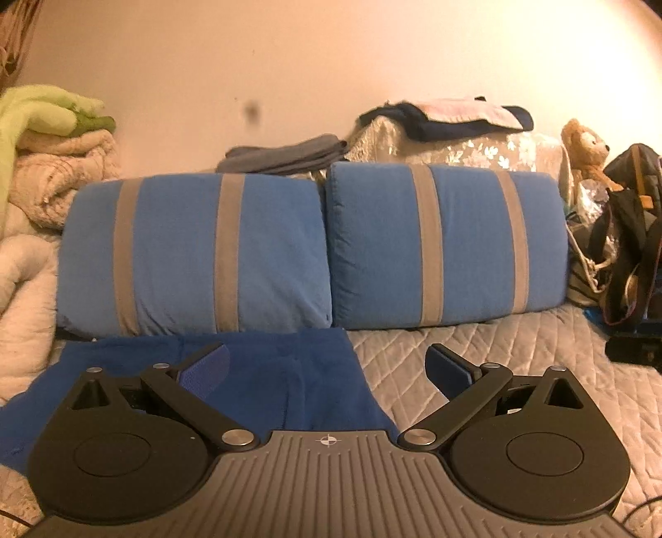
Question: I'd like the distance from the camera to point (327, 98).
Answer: Seen from the camera, point (327, 98) lies at a depth of 77.0 centimeters.

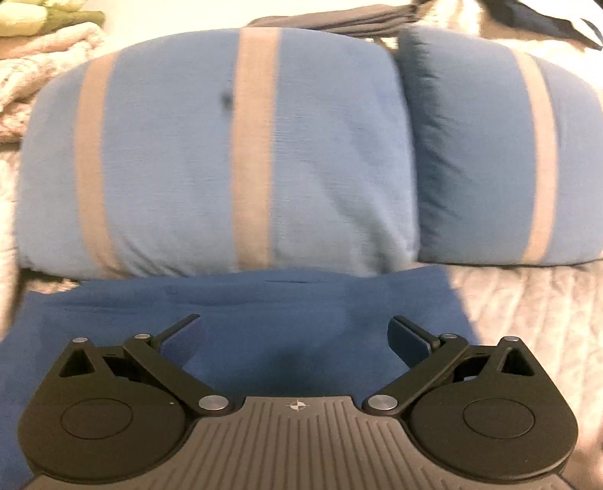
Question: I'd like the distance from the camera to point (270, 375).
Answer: Seen from the camera, point (270, 375) lies at a depth of 19.3 centimeters.

